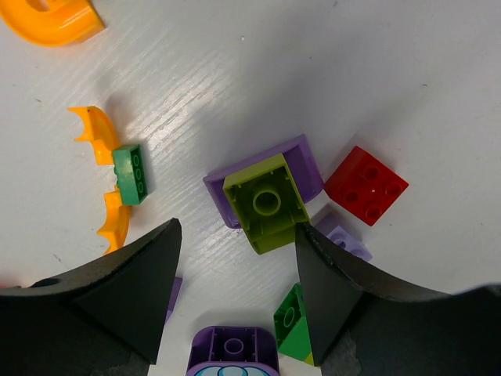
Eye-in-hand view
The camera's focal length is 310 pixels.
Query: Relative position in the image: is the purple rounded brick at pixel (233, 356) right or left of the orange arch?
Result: right
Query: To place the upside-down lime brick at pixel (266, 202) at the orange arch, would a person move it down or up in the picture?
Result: up
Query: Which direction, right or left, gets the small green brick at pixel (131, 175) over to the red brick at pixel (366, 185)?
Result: right
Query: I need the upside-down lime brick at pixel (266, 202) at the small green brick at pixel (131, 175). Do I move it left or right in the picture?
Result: left
